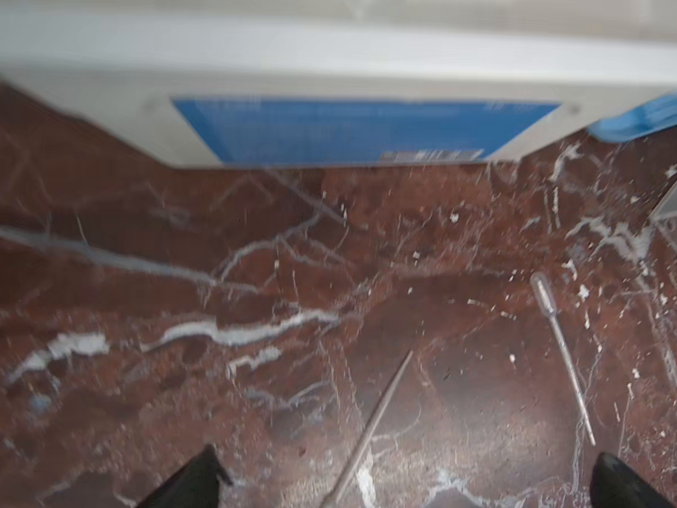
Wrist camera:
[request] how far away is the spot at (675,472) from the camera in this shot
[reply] Around 0.279 m.
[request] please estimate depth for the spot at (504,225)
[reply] Its depth is about 0.290 m.
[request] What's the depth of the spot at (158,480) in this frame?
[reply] I'd say 0.263 m.
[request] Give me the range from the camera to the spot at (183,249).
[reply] 0.277 m or so.
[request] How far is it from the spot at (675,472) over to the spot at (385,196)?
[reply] Roughly 0.334 m in a straight line.
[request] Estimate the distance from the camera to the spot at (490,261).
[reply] I'd say 0.287 m.
